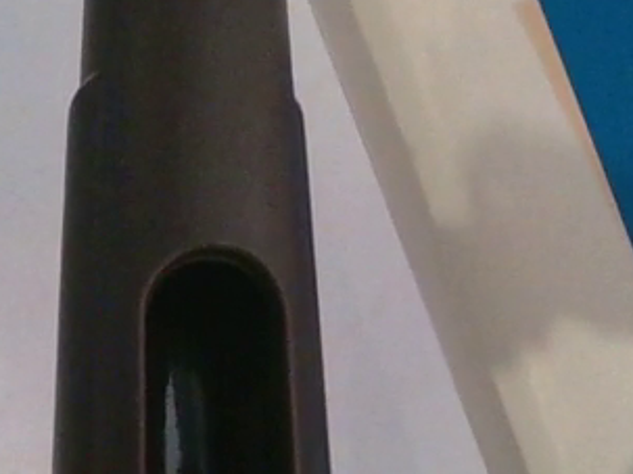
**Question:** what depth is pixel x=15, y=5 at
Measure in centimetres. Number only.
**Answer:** 46.2

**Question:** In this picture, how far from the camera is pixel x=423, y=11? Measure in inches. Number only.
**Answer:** 26.2

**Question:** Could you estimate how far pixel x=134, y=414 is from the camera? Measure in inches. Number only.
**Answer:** 2.5

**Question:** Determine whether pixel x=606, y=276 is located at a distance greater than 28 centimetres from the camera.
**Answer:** yep

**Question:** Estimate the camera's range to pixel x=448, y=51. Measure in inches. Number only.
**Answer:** 25.9

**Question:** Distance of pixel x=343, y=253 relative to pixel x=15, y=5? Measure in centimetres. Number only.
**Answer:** 26.6

